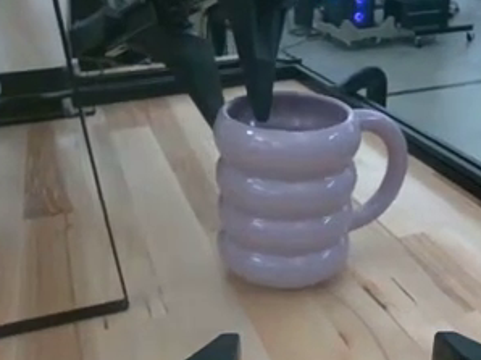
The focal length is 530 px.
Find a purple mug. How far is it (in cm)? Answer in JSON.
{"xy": [288, 171], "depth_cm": 28.5}
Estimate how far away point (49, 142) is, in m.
0.57
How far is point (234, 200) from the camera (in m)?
0.31
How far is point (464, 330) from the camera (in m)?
0.31
